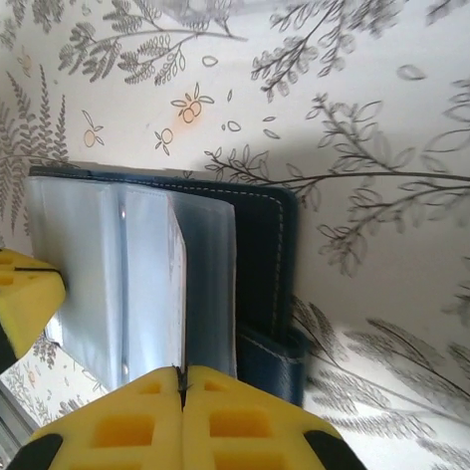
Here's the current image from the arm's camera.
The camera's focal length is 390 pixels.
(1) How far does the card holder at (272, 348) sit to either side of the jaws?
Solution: right: 0.027 meters
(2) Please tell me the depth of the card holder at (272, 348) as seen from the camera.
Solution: 0.113 meters
